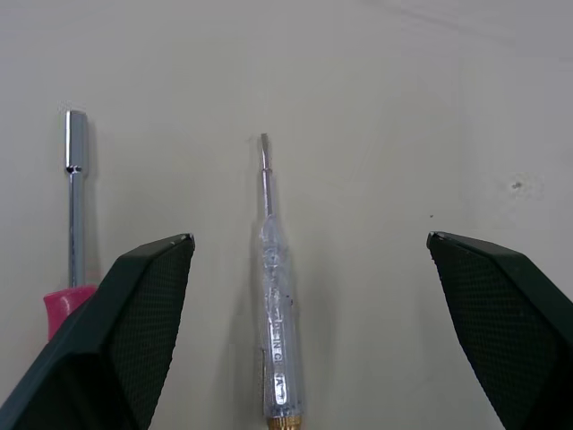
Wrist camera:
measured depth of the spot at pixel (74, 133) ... 16.4 centimetres
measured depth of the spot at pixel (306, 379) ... 13.8 centimetres
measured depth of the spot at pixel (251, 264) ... 15.5 centimetres
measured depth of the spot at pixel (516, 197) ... 18.3 centimetres
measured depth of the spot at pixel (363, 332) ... 14.5 centimetres
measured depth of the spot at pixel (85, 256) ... 14.7 centimetres
